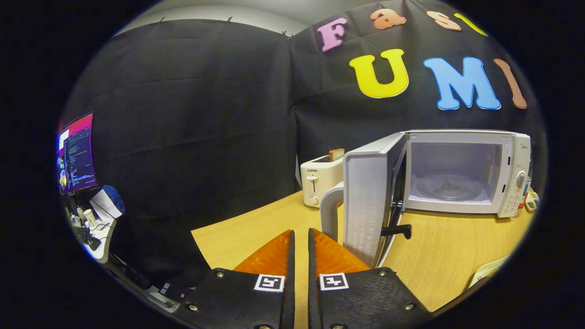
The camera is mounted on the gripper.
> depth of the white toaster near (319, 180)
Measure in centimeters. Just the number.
46.6
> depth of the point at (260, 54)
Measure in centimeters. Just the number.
80.8
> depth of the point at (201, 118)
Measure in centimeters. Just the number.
69.2
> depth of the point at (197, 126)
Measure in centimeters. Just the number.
68.5
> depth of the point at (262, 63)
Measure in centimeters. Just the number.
82.7
